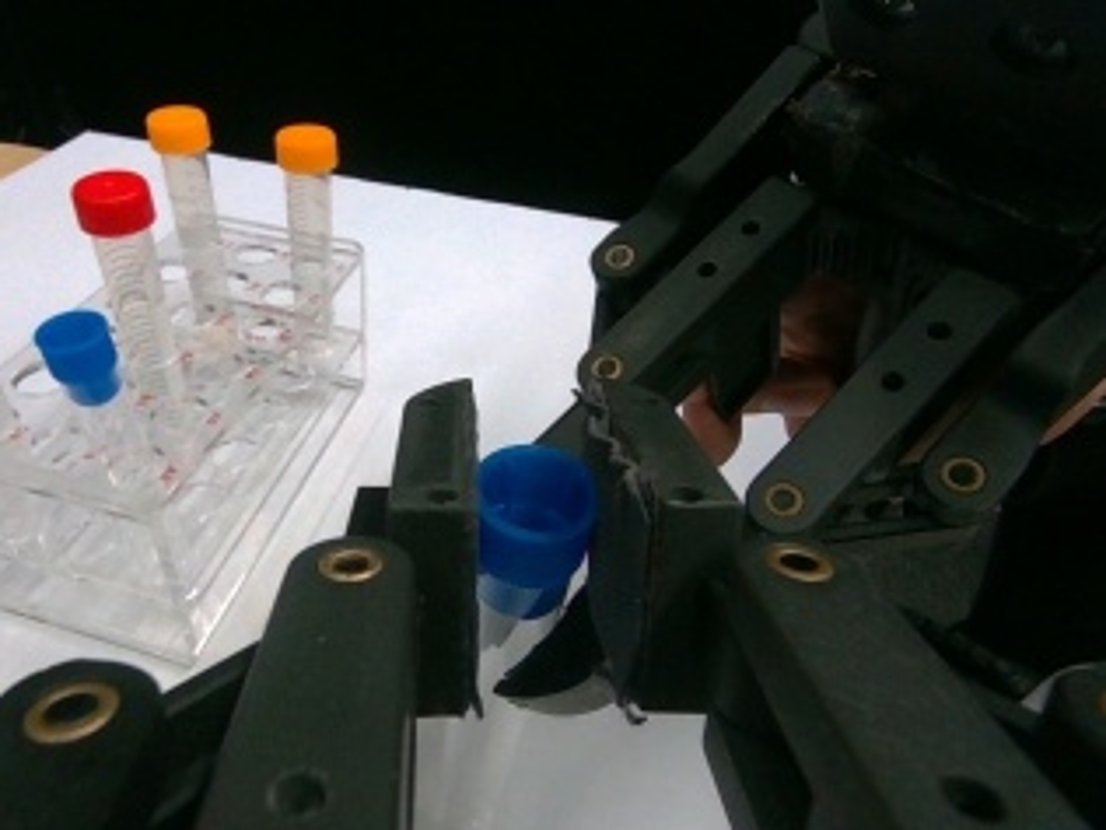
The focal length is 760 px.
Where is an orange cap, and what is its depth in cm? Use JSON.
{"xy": [302, 141], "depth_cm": 26.6}
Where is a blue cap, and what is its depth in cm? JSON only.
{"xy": [75, 341], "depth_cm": 17.6}
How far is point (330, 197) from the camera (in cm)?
28.1
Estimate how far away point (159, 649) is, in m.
0.243
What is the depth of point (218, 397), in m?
0.237
